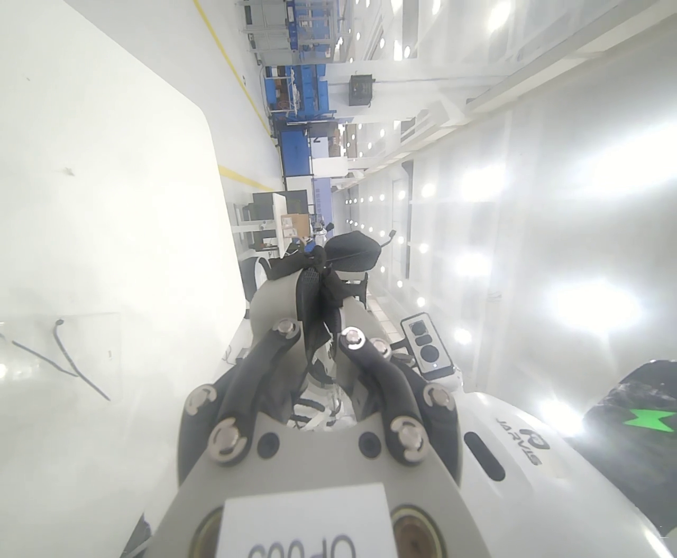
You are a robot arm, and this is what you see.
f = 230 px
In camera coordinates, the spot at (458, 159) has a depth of 499 centimetres.
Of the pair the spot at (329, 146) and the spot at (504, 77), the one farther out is the spot at (329, 146).
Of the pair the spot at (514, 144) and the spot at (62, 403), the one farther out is the spot at (514, 144).
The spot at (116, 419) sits 28 centimetres from the camera.
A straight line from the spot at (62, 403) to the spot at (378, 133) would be 780 centimetres long.
